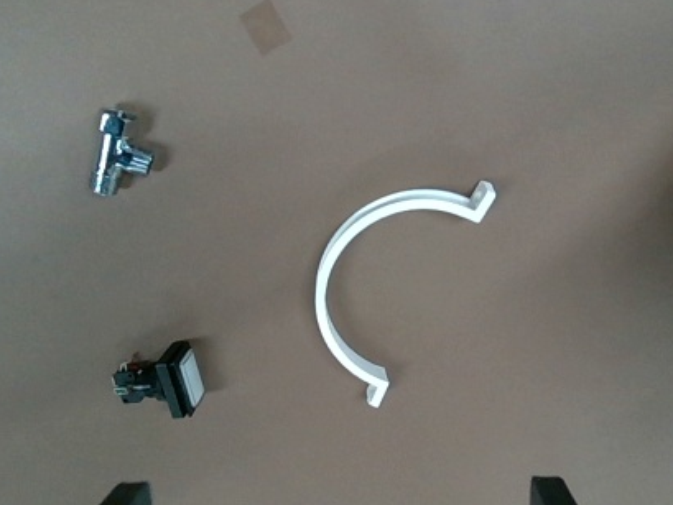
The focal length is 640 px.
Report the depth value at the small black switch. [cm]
approx. 48.3 cm

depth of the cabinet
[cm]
not visible

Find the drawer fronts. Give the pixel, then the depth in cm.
no drawer fronts in this image

